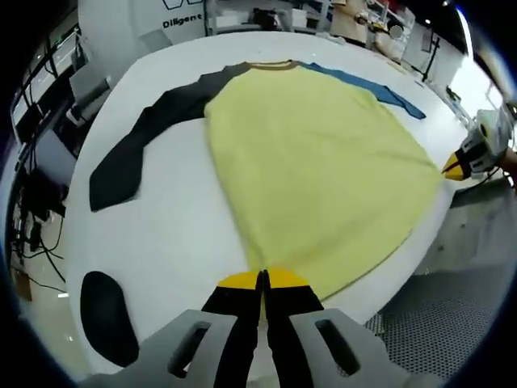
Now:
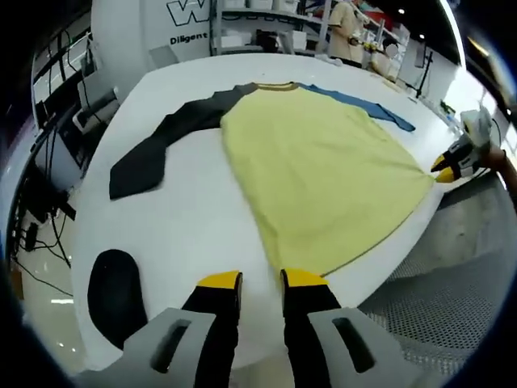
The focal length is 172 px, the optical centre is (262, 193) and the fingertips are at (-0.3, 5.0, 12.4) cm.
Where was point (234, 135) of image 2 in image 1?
[220, 126]
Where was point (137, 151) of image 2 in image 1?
[114, 154]
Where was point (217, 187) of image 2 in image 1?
[198, 194]
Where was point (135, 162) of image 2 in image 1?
[112, 167]
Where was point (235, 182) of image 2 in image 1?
[220, 186]
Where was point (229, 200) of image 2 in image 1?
[211, 210]
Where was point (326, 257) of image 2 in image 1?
[325, 278]
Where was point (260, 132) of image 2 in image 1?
[250, 122]
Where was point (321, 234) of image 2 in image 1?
[319, 251]
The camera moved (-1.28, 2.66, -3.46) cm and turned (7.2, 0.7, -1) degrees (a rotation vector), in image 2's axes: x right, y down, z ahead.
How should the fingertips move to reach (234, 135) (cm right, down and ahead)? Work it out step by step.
Match in image 1: (220, 126)
Lens distortion: too large to triangulate
Estimated depth ≈ 23.9 cm
Right of the camera ≈ -4.0 cm
Down from the camera ≈ -8.5 cm
From the fingertips = (right, down, depth) − fingertips = (-4.0, -8.5, 23.9) − (-0.3, 5.0, 12.4) = (-3.7, -13.5, 11.5) cm
Would closing now pinch that exact spot? no
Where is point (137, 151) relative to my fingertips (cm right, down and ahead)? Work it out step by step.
Match in image 1: (114, 154)
Lens distortion: too large to triangulate
Estimated depth ≈ 21.1 cm
Right of the camera ≈ -19.5 cm
Down from the camera ≈ -6.6 cm
From the fingertips = (right, down, depth) − fingertips = (-19.5, -6.6, 21.1) − (-0.3, 5.0, 12.4) = (-19.2, -11.6, 8.7) cm
Would closing now pinch that exact spot? no
